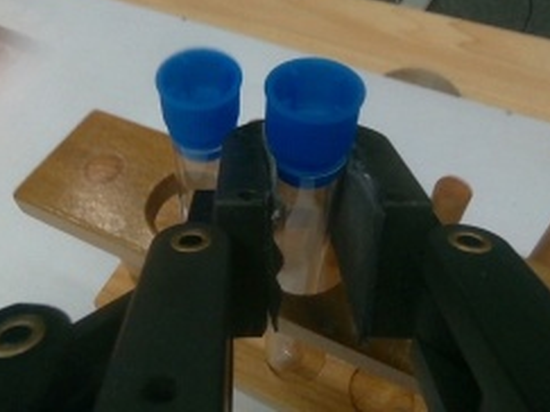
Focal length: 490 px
Input: To pick up the blue cap at (315, 89), how wide is it across? I need it in centimetres. Just the number.
Output: 1.4
Input: What is the distance between the camera and the blue cap at (315, 89)? I need it in centimetres. Just the number.
Output: 7.8
Input: How long is the blue cap at (315, 89) from one end to the other? I need it in centimetres. Just the number.
Output: 2.0
